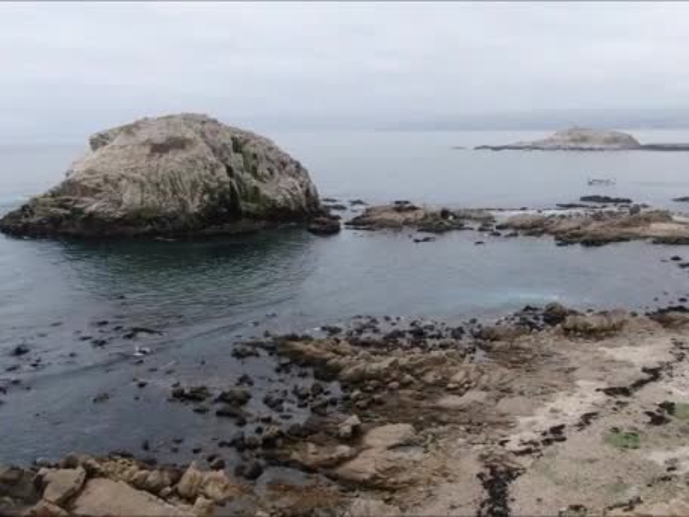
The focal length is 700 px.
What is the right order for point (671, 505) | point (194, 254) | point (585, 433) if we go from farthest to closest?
point (194, 254) → point (585, 433) → point (671, 505)

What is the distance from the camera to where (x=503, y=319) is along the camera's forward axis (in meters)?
51.5

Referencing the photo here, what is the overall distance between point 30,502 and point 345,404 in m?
15.1

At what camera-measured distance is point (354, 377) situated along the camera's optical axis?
1545 inches

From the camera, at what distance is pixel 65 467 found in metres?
29.1

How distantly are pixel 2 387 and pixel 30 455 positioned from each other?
907 centimetres

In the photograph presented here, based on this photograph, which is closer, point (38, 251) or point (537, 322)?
point (537, 322)

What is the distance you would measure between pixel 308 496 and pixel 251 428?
710 centimetres

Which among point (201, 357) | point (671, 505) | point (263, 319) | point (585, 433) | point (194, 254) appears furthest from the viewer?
point (194, 254)

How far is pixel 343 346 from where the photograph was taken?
4335 centimetres

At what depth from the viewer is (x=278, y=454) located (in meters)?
30.7

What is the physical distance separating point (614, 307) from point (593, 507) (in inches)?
1254

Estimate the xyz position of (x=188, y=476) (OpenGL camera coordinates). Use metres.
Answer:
(-6.14, -8.60, -27.68)

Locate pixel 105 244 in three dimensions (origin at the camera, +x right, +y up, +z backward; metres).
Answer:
(-26.87, 1.60, -79.44)

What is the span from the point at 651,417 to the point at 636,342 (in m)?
12.8

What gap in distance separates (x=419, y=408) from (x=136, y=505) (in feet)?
49.9

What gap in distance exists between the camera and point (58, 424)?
3464cm

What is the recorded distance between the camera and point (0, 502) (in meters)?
27.3

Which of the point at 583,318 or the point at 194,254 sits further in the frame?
the point at 194,254

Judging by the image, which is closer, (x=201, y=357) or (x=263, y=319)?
(x=201, y=357)

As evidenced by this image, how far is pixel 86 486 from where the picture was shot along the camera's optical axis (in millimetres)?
27127

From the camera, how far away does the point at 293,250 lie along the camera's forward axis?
77.8 m

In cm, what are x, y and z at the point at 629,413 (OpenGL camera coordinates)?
(1391, -757, -3342)
